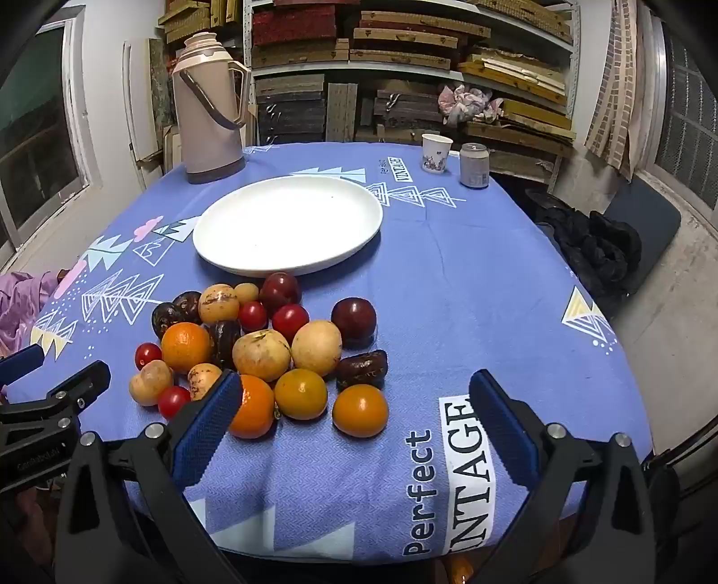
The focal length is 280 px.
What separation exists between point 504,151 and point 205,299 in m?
1.65

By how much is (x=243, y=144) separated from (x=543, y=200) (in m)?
1.72

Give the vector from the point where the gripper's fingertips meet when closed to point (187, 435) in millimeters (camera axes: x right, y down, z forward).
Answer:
(-51, 5, -66)

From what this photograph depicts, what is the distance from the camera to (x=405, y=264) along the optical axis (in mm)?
330

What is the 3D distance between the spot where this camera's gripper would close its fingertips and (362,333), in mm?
98

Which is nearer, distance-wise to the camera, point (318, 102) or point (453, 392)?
point (453, 392)

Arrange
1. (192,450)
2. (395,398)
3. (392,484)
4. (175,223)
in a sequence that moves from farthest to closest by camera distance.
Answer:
(175,223)
(395,398)
(392,484)
(192,450)

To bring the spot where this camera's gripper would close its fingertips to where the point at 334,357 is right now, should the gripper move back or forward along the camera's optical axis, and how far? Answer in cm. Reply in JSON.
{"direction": "forward", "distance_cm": 7.3}

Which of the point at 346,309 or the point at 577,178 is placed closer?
the point at 346,309

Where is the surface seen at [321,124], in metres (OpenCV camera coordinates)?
(-0.192, -0.971, 1.338)

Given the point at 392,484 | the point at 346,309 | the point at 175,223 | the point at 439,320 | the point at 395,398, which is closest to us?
the point at 392,484

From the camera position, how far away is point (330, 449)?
0.571 ft

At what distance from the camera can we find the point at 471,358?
0.763 ft

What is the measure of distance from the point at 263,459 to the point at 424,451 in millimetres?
115

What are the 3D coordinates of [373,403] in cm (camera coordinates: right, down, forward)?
(1.2, 7.1, 17.2)

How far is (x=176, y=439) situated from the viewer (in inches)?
2.40

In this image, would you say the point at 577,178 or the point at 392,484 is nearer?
the point at 392,484

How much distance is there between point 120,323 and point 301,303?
0.769ft

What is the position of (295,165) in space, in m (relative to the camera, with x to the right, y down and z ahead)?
(-0.139, -0.305, 0.589)

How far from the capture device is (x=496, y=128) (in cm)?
113.9

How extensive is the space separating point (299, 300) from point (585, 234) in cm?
120.6

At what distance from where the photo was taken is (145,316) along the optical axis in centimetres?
25.5

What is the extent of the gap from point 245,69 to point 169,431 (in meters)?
0.68

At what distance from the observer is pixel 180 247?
355mm

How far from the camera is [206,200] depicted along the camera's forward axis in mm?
475

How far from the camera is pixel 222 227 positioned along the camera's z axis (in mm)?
367

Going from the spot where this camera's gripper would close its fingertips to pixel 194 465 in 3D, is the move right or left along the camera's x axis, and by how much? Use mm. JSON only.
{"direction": "left", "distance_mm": 50}
